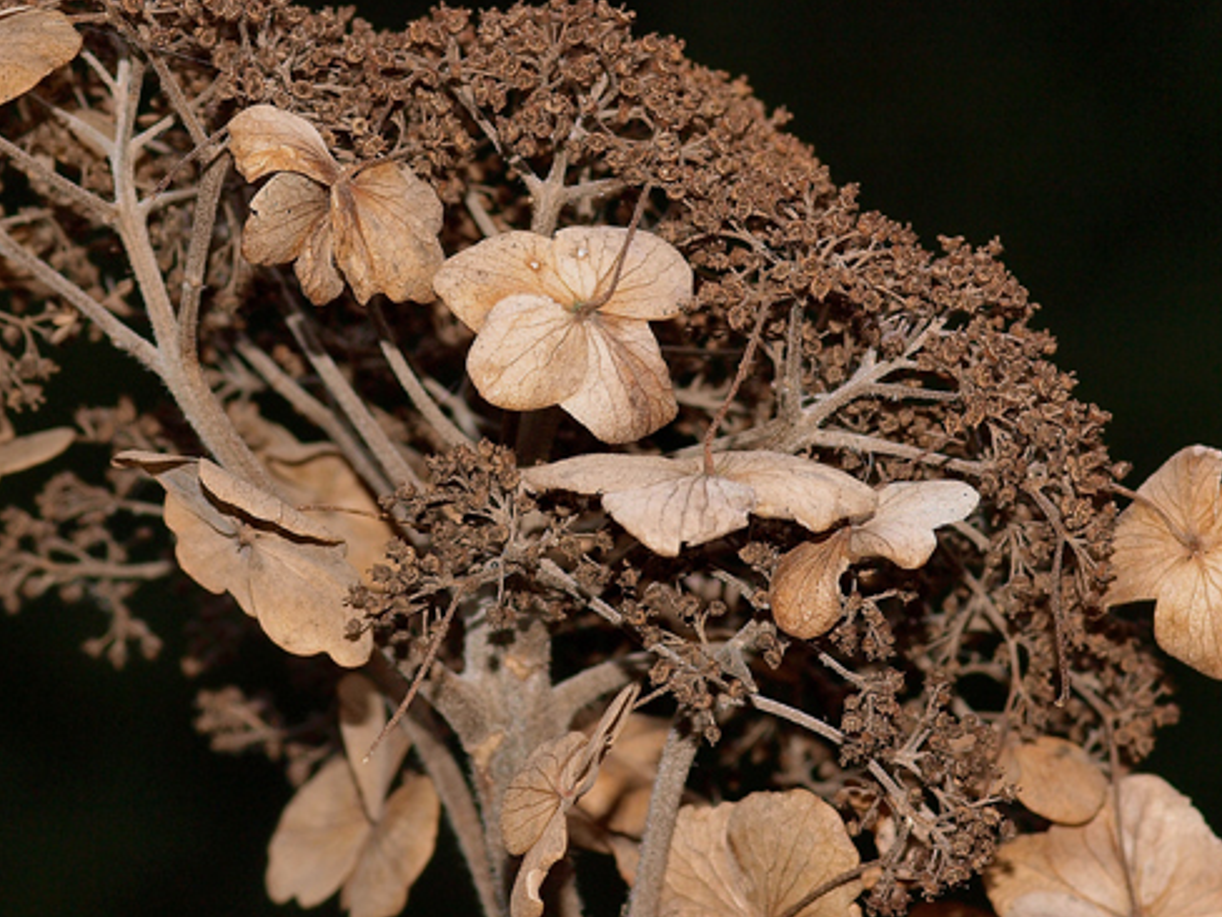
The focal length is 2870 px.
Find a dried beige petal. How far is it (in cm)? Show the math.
Position in the image: (707, 492)
Edge pixels: (522, 484), (877, 497)
Apparent size = √((877 − 522)² + (497 − 484)²) = 355 px
Actual size ≈ 2.9 cm
Depth = focal length × actual size ÷ apparent size = 2870 × 2.9 ÷ 355 = 23.4 cm
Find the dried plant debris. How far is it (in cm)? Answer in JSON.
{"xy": [514, 482], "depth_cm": 24.7}
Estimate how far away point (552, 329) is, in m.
0.242
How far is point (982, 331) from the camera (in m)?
0.249
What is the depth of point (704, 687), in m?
0.247
